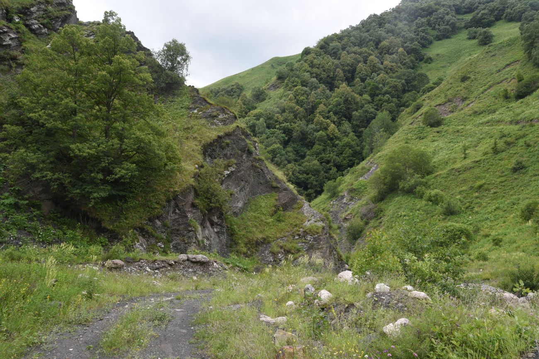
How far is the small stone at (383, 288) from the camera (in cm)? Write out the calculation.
Opposite edges: (374, 288), (390, 288)
Physical span ≈ 36.1 cm
Span in the image = 390 − 374 = 16 px
Focal length ≈ 270 px
Distance from the camera = focal length × physical span / span in the image = 270 × 36.1 / 16 = 609.2 cm
